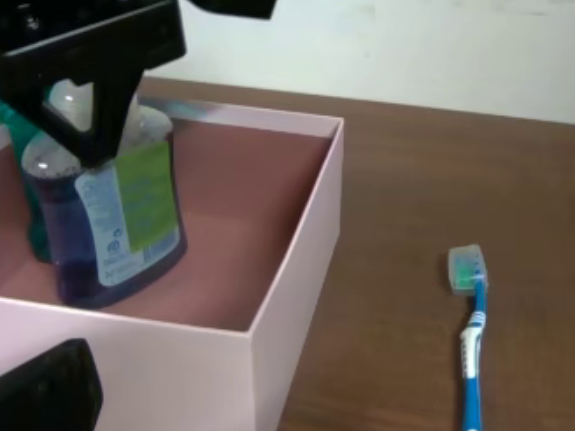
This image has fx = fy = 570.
How far apart sideways are the gripper tips and the blue toothbrush at (467, 258), and in what direction?
right by 62 mm
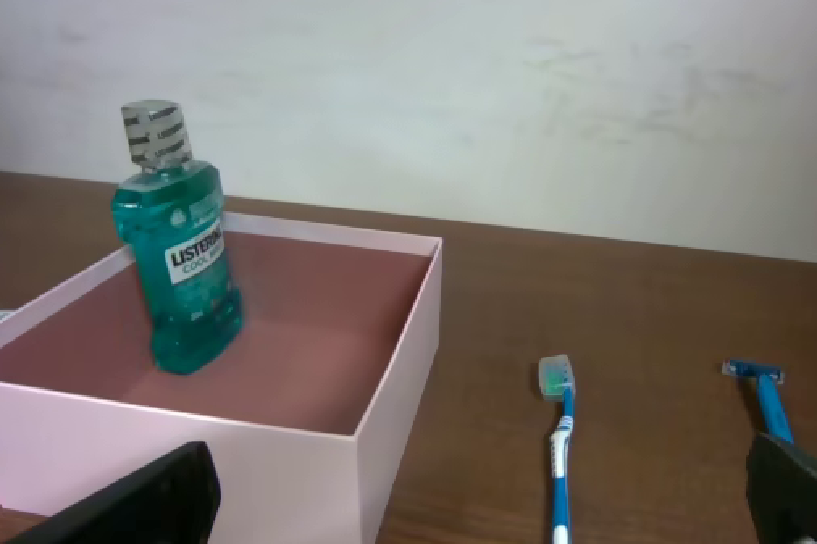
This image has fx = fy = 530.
How far apart sideways are the gripper tips and the teal mouthwash bottle at (168, 200), and in what direction?
left by 177 mm
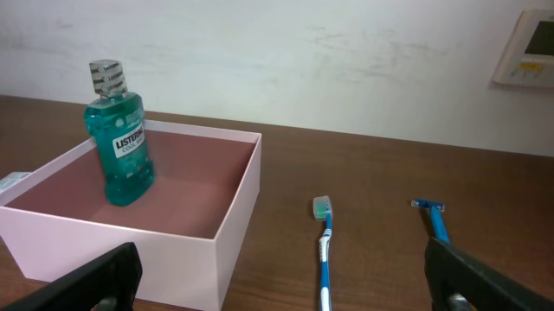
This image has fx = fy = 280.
How far apart sideways are the gripper tips and the teal mouthwash bottle at (114, 113), and in what direction?
left by 177 mm
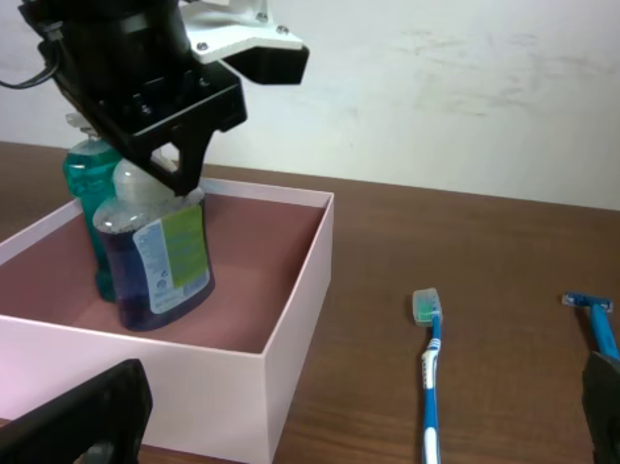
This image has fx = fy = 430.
How far apart sideways are the gripper tips and the toothbrush at (426, 299), and in what direction?
right by 62 mm
